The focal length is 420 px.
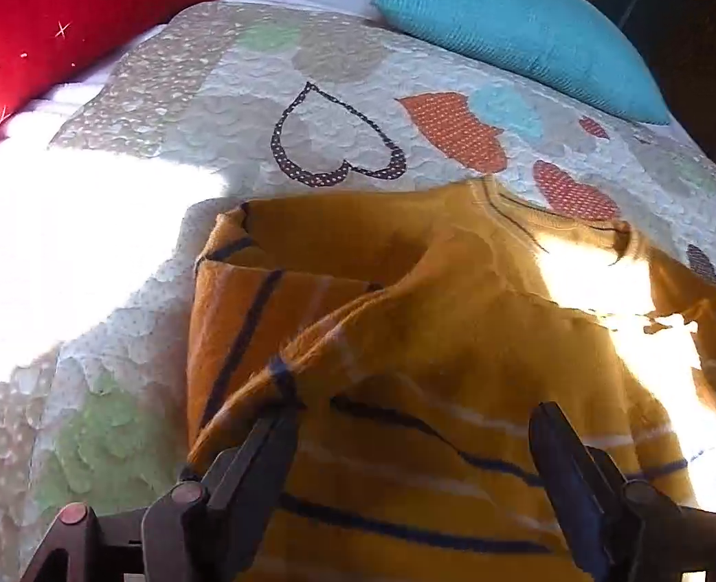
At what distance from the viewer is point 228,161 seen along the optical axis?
0.268 metres

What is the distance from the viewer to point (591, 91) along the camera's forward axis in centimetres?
44.3

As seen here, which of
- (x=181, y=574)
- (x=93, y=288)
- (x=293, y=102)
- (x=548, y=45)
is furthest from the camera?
(x=548, y=45)

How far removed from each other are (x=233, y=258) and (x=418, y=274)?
90mm

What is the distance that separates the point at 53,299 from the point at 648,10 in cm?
350.9

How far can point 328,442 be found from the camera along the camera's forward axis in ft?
0.459

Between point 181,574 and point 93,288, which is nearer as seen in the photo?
point 181,574

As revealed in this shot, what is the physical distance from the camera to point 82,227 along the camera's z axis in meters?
0.208

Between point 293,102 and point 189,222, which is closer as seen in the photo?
point 189,222

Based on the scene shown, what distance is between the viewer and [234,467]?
8.6 cm

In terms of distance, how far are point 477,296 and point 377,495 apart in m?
0.093

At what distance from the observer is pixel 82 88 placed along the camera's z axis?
11.27 inches

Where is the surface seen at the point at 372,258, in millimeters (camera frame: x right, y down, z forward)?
(8, -17, 228)

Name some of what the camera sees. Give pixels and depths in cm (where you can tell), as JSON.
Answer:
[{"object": "patchwork quilt", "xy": [350, 111], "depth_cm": 33.5}, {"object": "red pillow", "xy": [40, 15]}, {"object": "small mustard-yellow sweater", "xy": [439, 359], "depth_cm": 16.3}, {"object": "turquoise cushion", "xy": [521, 29], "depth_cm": 40.7}]

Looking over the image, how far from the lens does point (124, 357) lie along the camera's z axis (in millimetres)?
176

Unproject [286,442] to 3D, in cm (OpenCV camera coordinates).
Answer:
(-2.0, 4.0, 10.7)

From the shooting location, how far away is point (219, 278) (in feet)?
0.595

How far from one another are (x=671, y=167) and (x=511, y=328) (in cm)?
45.5
